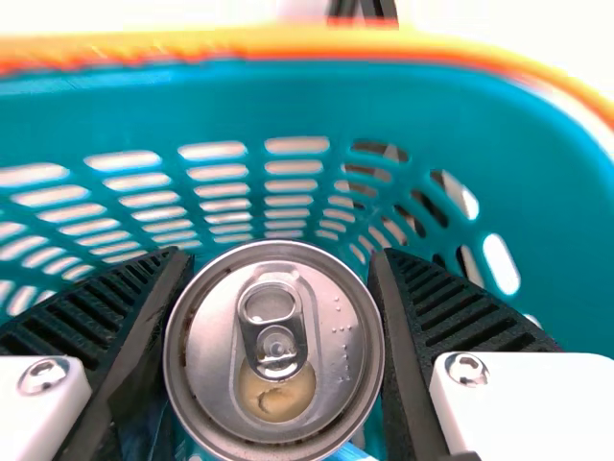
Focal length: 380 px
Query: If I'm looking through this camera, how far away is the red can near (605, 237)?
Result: I don't see any red can in this image.
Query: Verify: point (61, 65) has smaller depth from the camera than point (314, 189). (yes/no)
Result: yes
